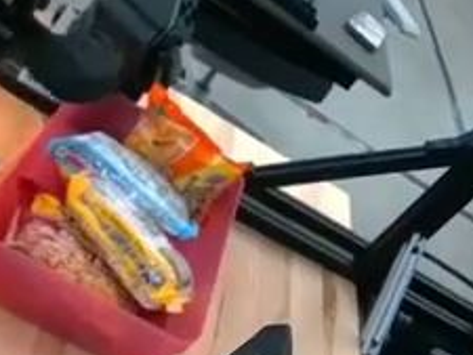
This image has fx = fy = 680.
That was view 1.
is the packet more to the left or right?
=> Left
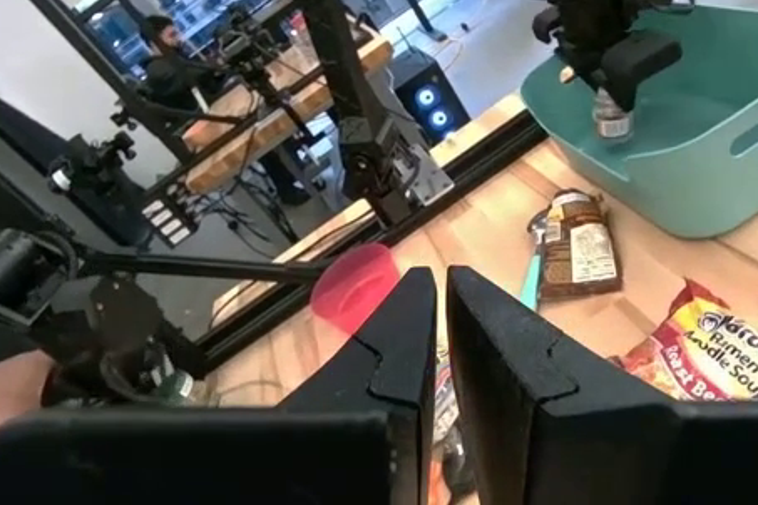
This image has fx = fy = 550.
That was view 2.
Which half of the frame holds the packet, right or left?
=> Right
